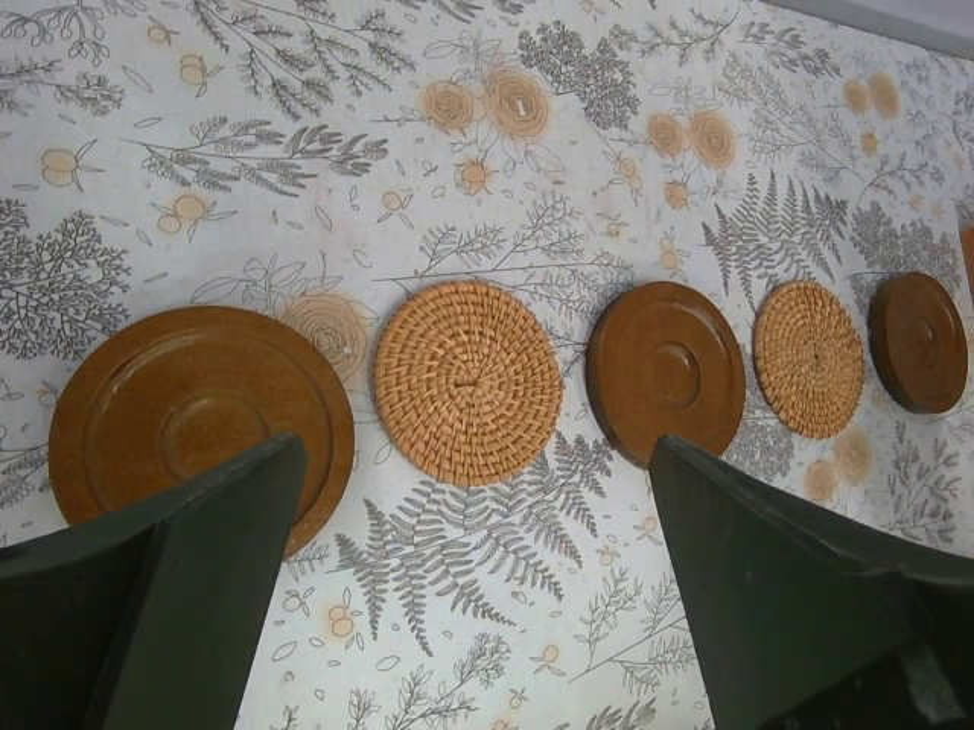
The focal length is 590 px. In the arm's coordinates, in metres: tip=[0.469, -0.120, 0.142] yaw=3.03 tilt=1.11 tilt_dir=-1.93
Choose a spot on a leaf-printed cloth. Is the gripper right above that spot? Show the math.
Leaf-printed cloth: pixel (458, 123)
Going straight down, the gripper lands at: (353, 460)
Offset right in the image ≈ 0.046 m
Offset up in the image ≈ 0.174 m
Image right, in the arm's axes = (cos(yaw), sin(yaw)) = (cos(3.03), sin(3.03)) = (-0.994, 0.111)
Image up, in the arm's axes = (-sin(yaw), cos(yaw)) = (-0.111, -0.994)
Move = offset right · image right + offset up · image up = 0.046 · (-0.994, 0.111) + 0.174 · (-0.111, -0.994) = (-0.065, -0.168) m
Goal = tip + move = (0.469, -0.120) + (-0.065, -0.168) = (0.404, -0.288) m
Length of the move = √((-0.065)² + (-0.168)²) = 0.180 m
Lined up (within 0.02 m)? 0.180 ≥ 0.02, so no
